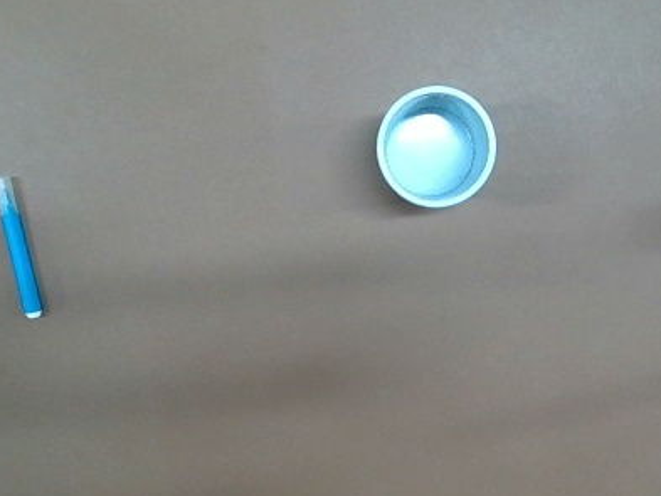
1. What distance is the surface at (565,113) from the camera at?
0.571 meters
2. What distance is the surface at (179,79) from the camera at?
0.606 meters
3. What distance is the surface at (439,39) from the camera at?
0.576 meters
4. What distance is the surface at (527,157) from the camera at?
0.580 meters
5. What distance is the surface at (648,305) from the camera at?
0.584 meters
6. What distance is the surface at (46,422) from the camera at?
0.665 meters
